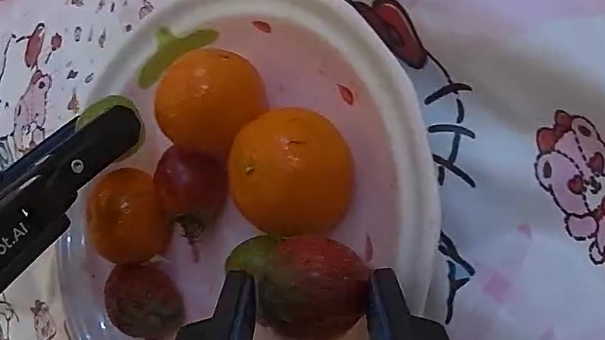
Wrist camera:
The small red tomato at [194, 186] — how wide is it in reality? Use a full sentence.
The width across the small red tomato at [194, 186] works out to 3.3 cm.
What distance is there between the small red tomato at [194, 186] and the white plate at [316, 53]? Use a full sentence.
Measured point to point, the small red tomato at [194, 186] and the white plate at [316, 53] are 7.0 cm apart.
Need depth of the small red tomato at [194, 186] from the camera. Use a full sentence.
In camera coordinates, the small red tomato at [194, 186] has a depth of 18.0 cm.
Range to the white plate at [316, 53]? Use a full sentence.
Relative to the camera, the white plate at [316, 53] sits at a depth of 16.7 cm.
